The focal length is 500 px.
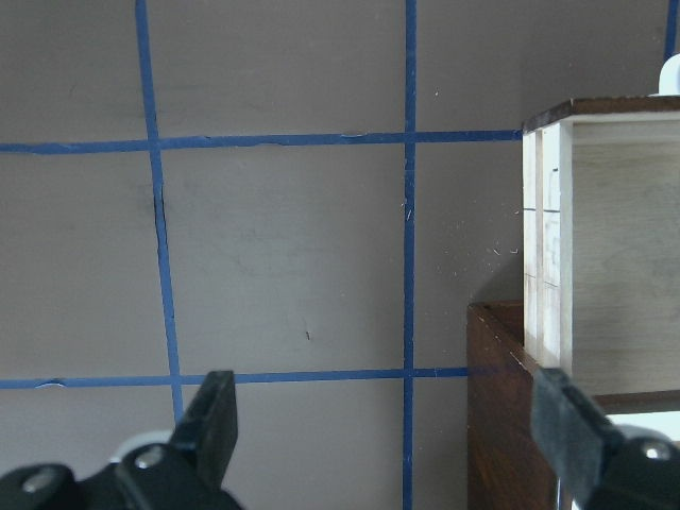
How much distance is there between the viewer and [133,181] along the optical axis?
1.531 ft

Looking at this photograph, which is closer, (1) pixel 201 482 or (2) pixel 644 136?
(1) pixel 201 482

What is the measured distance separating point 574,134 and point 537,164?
0.030 metres

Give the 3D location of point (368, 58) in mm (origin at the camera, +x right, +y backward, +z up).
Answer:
(18, -450, 177)

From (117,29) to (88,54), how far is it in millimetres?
35

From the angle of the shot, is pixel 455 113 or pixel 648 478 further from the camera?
pixel 455 113

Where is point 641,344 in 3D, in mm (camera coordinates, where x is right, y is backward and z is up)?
(219, -371, -68)

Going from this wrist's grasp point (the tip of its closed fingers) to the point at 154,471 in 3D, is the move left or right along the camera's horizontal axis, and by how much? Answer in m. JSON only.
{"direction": "left", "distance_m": 0.048}

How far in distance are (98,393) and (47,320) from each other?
0.090 m

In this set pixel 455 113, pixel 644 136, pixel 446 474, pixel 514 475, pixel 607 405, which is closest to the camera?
pixel 607 405

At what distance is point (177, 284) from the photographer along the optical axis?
1.598 feet

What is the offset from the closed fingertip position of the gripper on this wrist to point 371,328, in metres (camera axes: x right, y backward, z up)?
(0.011, -0.341, -0.037)

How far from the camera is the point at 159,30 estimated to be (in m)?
0.441

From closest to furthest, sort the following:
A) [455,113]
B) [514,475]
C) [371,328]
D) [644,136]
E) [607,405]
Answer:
[607,405] → [644,136] → [514,475] → [455,113] → [371,328]

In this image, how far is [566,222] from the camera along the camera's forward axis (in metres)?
0.312

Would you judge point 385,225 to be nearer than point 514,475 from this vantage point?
No

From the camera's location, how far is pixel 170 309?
49.2 centimetres

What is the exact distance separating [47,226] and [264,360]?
0.802 ft

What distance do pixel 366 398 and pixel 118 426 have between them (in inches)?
10.20

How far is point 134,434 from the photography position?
51.8 centimetres

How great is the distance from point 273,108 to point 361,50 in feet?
0.314

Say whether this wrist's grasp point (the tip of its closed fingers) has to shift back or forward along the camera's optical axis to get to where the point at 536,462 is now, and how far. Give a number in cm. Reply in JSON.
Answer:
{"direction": "forward", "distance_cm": 17.6}

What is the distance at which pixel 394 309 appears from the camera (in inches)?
19.57

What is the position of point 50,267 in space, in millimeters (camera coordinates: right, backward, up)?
(-289, -481, -13)

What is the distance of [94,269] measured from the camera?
48.2 centimetres

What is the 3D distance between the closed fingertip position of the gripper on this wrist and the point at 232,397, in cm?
4.8

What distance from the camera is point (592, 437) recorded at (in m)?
0.107
